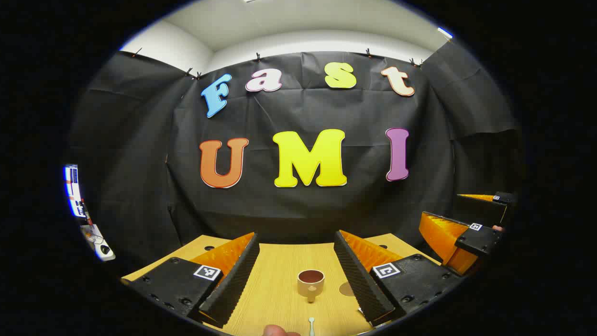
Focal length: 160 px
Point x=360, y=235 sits 64.8 centimetres from the camera.
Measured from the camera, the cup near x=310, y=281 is 29.6 centimetres away.
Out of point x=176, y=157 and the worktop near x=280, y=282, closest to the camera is the worktop near x=280, y=282.
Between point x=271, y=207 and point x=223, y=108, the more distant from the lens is point x=223, y=108.
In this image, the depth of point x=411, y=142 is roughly 63.6 centimetres.
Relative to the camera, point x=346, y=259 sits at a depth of 10.2 centimetres.
